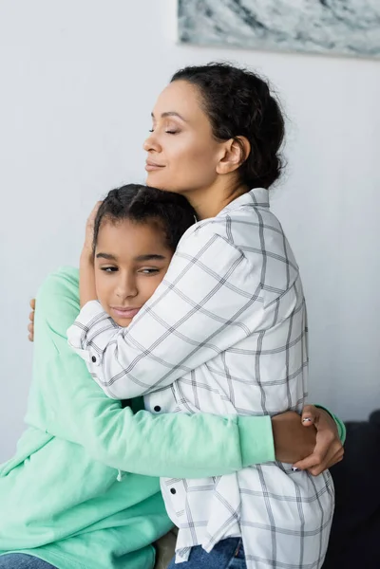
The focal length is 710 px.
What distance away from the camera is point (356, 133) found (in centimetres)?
225

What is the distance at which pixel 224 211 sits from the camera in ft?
4.09

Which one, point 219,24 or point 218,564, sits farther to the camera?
point 219,24

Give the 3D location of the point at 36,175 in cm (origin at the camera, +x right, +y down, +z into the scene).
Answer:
(-44, -31, 202)

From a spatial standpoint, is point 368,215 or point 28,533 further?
point 368,215

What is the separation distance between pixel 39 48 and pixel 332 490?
1391mm

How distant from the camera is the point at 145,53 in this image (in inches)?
79.7

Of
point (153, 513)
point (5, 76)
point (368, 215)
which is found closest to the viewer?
point (153, 513)

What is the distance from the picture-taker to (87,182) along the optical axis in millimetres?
2057

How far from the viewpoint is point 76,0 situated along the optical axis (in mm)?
1956

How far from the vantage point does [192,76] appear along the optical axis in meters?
1.35

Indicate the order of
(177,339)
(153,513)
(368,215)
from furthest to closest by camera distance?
(368,215)
(153,513)
(177,339)

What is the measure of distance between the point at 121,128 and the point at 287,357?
109 cm

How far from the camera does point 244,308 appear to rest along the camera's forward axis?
1127mm

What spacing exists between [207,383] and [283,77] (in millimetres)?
1268

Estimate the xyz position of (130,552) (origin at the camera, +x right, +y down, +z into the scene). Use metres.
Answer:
(-0.11, 0.51, 1.34)

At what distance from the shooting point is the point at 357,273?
2354 millimetres

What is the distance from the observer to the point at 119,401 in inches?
49.0

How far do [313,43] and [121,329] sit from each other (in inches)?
52.1

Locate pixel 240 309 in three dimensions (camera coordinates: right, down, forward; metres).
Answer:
(0.08, 0.04, 1.12)

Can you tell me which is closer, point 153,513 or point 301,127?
point 153,513

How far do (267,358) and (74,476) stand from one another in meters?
0.41

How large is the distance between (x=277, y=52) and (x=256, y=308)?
1.24 metres
